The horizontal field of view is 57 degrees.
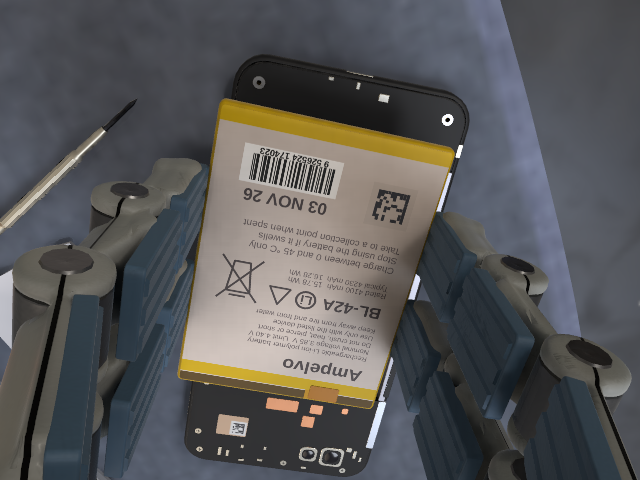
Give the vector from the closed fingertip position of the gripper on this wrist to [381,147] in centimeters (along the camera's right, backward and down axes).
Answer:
(1.9, 0.0, -3.8)

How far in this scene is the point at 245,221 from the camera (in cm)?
15.6

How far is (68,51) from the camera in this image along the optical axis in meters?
0.169

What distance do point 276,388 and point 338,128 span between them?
3.21 inches

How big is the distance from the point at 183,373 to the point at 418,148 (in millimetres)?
95

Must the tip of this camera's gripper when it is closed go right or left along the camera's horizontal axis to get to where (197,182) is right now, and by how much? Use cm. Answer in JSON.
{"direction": "left", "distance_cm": 2.6}

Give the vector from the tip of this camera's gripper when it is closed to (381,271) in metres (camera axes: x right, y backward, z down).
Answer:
(0.020, -0.015, -0.006)

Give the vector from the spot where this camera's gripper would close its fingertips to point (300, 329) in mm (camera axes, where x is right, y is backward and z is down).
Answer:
(-2, -22, 11)

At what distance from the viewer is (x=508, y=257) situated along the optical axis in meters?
0.135

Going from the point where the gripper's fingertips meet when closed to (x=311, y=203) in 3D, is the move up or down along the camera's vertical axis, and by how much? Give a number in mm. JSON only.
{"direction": "up", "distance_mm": 24}

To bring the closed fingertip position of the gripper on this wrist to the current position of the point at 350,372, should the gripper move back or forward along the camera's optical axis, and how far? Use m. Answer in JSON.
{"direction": "forward", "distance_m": 0.028}

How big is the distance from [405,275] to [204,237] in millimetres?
56

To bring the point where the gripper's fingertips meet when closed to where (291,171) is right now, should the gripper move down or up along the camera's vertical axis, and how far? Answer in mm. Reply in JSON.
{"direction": "up", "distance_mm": 32}

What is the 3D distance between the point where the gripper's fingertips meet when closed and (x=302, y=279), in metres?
0.016

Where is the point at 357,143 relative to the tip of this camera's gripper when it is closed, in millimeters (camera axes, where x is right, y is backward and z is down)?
(13, 0, -39)

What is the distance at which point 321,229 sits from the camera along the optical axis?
15.7cm

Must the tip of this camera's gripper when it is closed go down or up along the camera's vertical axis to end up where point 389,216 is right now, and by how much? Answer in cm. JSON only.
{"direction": "up", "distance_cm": 2.1}

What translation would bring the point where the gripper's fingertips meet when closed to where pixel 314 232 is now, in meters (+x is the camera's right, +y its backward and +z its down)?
(0.002, -0.009, -0.017)

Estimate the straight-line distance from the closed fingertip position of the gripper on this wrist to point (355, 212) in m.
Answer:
0.027

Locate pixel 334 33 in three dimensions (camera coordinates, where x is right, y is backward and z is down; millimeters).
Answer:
(4, -169, -60)
